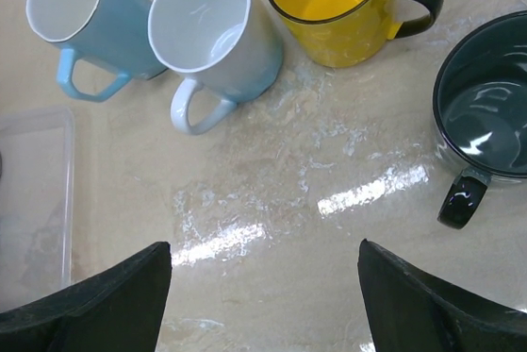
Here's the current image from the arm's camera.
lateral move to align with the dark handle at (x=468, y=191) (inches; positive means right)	+4.5
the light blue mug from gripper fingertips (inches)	9.6
